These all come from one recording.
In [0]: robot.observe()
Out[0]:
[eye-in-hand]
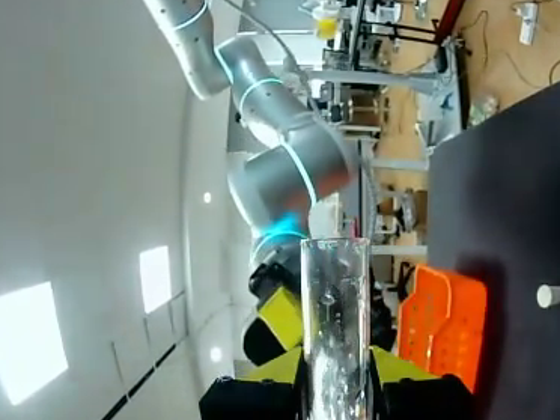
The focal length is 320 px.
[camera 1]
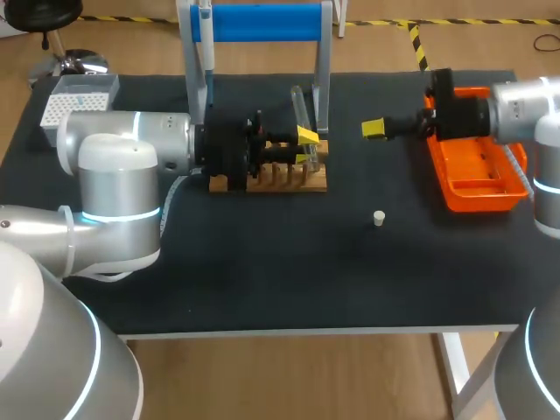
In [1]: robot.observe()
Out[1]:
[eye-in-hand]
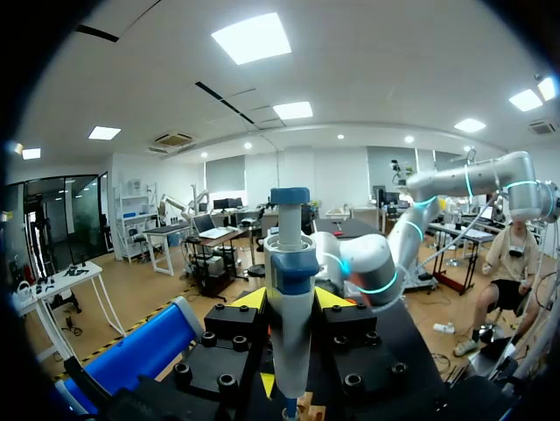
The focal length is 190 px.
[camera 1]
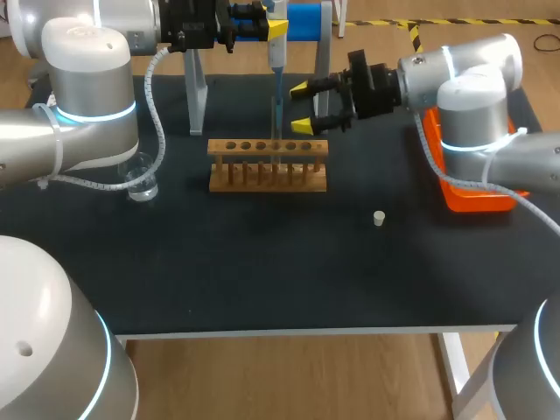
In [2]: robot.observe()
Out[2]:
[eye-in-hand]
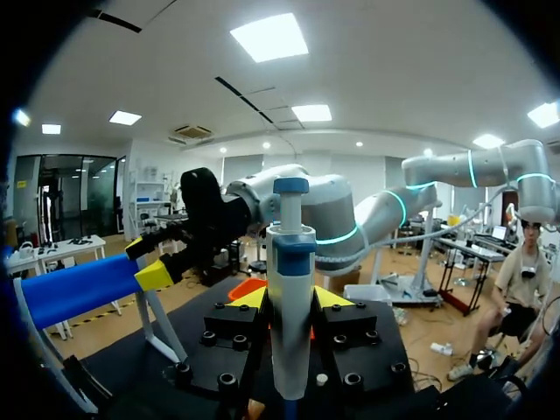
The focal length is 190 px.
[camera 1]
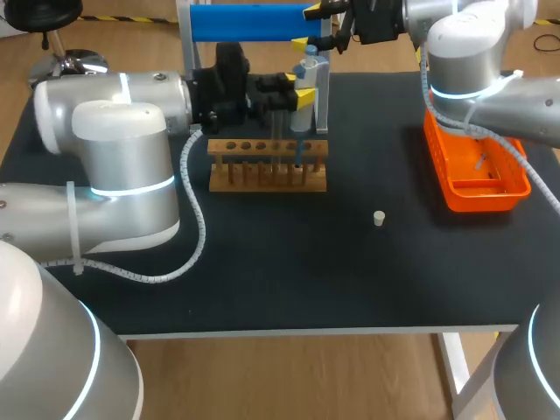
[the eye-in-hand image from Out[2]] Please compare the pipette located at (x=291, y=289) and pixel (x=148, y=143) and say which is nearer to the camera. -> the pipette located at (x=291, y=289)
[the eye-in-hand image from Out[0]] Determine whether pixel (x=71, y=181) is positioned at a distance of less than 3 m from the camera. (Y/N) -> Y
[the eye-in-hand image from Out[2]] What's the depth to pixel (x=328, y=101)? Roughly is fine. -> approximately 2.3 m
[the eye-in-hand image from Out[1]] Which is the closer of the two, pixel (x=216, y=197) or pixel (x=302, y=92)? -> pixel (x=302, y=92)
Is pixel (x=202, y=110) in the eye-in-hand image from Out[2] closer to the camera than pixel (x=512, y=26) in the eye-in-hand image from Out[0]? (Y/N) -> N
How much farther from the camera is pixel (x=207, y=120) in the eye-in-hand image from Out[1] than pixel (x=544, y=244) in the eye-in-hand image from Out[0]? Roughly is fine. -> 2.5 m
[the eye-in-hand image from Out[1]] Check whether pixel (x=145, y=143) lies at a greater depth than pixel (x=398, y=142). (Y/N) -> N
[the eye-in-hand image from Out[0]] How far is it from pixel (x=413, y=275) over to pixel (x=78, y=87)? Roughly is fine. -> approximately 3.3 m
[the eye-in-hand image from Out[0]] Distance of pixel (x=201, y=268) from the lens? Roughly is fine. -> approximately 4.2 m
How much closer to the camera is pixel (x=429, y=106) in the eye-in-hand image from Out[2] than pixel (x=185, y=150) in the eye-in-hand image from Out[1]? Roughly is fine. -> 2.3 m
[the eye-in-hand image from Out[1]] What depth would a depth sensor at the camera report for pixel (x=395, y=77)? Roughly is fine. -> approximately 1.5 m
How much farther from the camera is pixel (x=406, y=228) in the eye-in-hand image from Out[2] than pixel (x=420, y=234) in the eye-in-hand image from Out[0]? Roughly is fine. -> 1.7 m
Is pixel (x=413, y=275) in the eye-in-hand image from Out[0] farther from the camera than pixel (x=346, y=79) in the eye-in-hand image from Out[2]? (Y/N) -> Y
